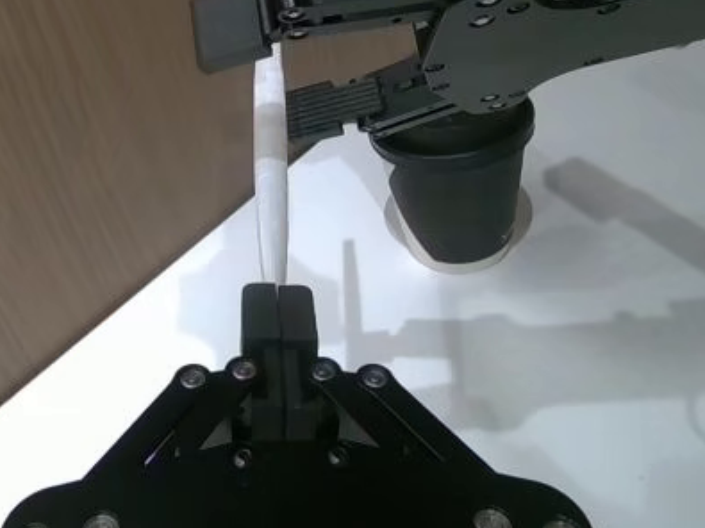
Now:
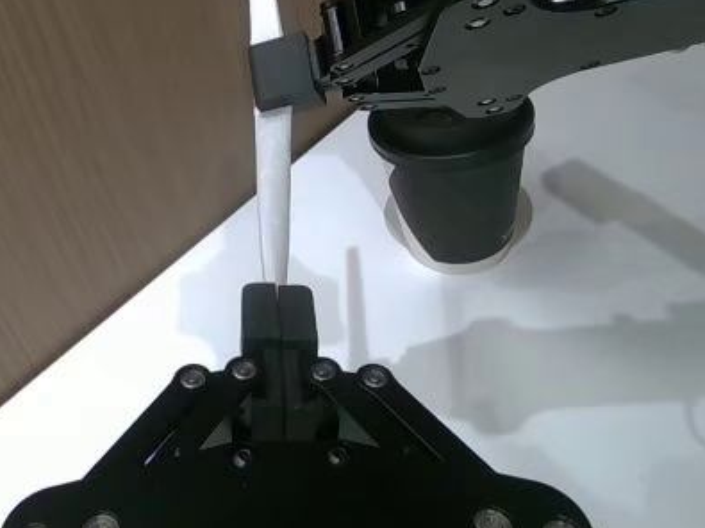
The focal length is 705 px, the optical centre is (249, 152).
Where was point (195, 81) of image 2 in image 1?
[194, 80]
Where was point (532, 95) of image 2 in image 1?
[533, 93]
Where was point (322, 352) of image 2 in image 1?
[321, 352]
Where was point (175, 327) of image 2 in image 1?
[175, 326]
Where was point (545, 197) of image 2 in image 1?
[545, 195]
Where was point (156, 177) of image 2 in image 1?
[155, 176]
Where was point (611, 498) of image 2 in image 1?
[611, 496]
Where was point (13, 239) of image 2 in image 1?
[12, 239]
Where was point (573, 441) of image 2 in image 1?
[574, 439]
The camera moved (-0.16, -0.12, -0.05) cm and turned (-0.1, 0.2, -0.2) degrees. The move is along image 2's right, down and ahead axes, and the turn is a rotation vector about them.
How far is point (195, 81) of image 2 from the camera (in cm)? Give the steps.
In image 1: (194, 80)
Lens distortion: small
With the camera's turn undone = (194, 80) rotated by (0.1, -0.2, 0.2) degrees = (192, 79)
Parallax in x = 192 − 195 = -3 px, too small to triangulate
Depth by eye ≈ 46.6 cm
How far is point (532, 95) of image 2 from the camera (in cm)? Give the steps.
In image 1: (533, 93)
Lens distortion: small
With the camera's turn undone = (533, 93) rotated by (0.1, -0.2, 0.2) degrees = (530, 93)
Parallax in x = 530 − 532 = -2 px, too small to triangulate
Depth by eye ≈ 55.5 cm
